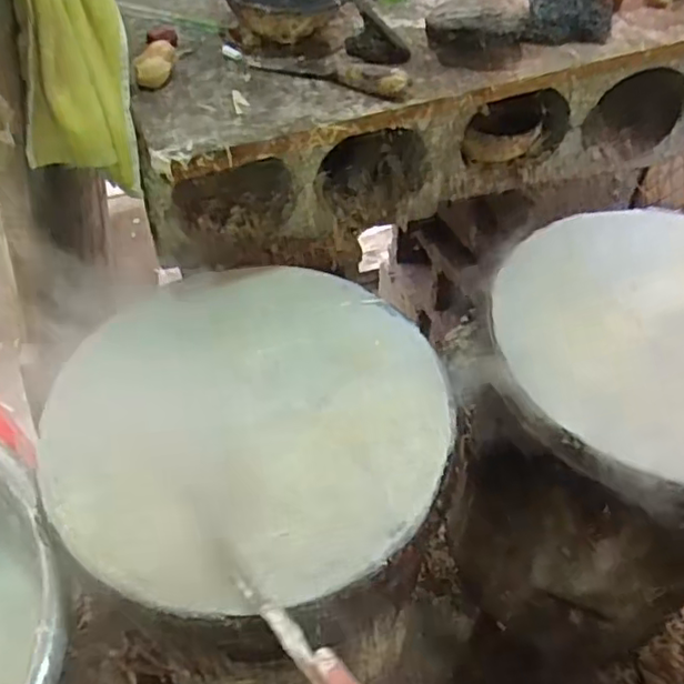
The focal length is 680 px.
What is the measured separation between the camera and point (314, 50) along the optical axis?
0.760m

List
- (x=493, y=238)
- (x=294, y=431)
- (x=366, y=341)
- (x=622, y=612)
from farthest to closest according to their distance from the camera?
(x=493, y=238), (x=622, y=612), (x=366, y=341), (x=294, y=431)

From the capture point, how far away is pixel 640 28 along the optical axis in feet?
2.645

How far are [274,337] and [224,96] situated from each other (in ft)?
0.839

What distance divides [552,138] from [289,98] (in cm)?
40.4

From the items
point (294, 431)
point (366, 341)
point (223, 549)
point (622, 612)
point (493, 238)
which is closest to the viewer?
point (223, 549)

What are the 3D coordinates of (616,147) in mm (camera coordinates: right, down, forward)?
(396, -281, 976)

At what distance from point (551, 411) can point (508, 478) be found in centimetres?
18.3

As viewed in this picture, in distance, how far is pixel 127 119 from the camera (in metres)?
0.684

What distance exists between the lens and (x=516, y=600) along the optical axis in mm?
914

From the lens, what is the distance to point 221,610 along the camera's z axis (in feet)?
1.713

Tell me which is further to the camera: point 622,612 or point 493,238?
point 493,238

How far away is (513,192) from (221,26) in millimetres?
450

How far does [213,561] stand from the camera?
53.8cm

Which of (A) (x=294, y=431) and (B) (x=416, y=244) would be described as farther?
(B) (x=416, y=244)

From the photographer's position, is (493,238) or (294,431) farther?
(493,238)

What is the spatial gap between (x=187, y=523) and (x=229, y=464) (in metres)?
0.058

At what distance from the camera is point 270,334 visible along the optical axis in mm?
659

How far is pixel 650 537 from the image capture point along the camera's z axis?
685mm

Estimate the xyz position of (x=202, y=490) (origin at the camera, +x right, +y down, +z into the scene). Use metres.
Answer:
(-0.115, 0.122, 0.559)

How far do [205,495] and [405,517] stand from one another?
16.7 cm

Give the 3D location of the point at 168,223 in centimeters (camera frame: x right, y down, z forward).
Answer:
(-20.2, -13.7, 78.6)

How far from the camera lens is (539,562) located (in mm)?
825
